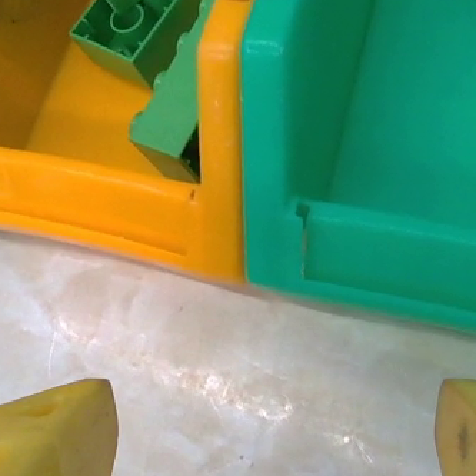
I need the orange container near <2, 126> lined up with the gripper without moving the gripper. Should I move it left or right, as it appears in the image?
right
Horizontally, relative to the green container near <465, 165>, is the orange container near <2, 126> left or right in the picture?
left
